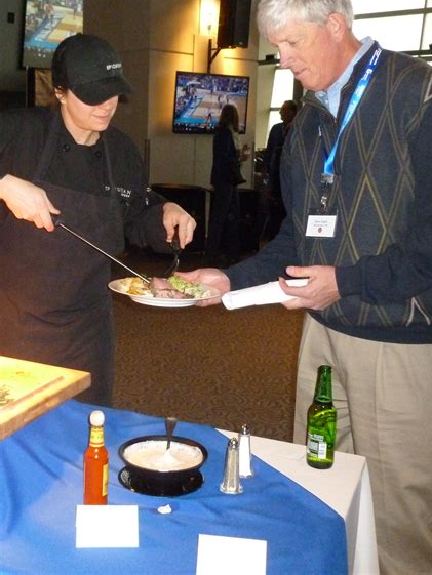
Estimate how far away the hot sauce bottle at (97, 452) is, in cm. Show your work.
Opposite edges: (96, 410), (96, 505)
Real size ≈ 15.2 cm
Size in the image = 505 − 410 = 95 px
Focal length ≈ 690 px
Depth = focal length × real size / size in the image = 690 × 15.2 / 95 = 110.4 cm
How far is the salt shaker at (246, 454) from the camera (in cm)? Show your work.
Opposite edges: (245, 424), (246, 477)
Real size ≈ 9.7 cm
Size in the image = √((246 − 245)² + (477 − 424)²) = 53 px
Depth = focal length × real size / size in the image = 690 × 9.7 / 53 = 126.3 cm
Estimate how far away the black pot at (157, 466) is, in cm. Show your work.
Opposite edges: (119, 455), (207, 455)
Real size ≈ 15.0 cm
Size in the image = 207 − 119 = 88 px
Depth = focal length × real size / size in the image = 690 × 15.0 / 88 = 117.6 cm
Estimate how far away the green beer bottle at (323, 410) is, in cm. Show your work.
Opposite edges: (323, 364), (319, 469)
Real size ≈ 21.6 cm
Size in the image = √((323 − 319)² + (469 − 364)²) = 105 px
Depth = focal length × real size / size in the image = 690 × 21.6 / 105 = 141.9 cm
